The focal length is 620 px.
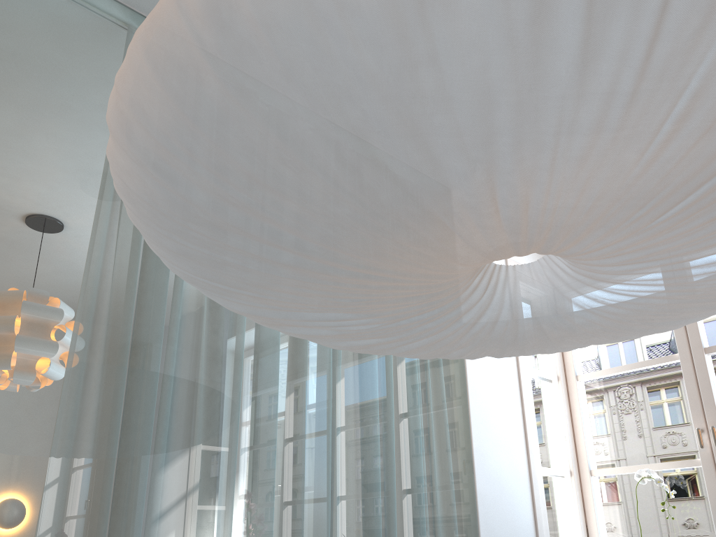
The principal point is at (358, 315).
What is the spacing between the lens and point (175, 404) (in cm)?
187

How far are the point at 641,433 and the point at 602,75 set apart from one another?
64.5 metres

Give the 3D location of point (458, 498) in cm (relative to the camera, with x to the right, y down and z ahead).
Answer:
(43, 79, 265)

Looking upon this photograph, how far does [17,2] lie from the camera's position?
1.86 meters

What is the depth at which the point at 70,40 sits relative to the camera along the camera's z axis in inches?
77.0

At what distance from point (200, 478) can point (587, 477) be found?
2315mm

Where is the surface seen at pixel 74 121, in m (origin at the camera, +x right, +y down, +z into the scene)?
(-0.87, -0.59, 1.89)

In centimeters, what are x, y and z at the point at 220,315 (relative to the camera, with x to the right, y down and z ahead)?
(-46, 0, 206)

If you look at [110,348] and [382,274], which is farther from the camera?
[110,348]

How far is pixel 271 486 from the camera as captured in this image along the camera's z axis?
6.63 ft

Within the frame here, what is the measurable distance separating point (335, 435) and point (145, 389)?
0.74 m

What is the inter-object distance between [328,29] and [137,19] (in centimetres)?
183

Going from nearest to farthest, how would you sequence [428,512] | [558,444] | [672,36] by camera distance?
[672,36] → [428,512] → [558,444]

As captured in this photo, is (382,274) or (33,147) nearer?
(382,274)

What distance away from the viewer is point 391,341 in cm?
138

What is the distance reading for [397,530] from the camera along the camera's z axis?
2355 millimetres

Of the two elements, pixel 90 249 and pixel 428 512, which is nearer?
pixel 90 249

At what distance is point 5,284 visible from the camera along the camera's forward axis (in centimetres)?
163

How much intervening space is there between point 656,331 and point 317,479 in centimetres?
123

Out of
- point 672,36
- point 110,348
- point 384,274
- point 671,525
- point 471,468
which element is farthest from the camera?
point 671,525

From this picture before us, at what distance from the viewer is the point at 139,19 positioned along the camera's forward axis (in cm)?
216

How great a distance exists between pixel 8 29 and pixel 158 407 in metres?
1.20

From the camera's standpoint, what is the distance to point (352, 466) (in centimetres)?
228
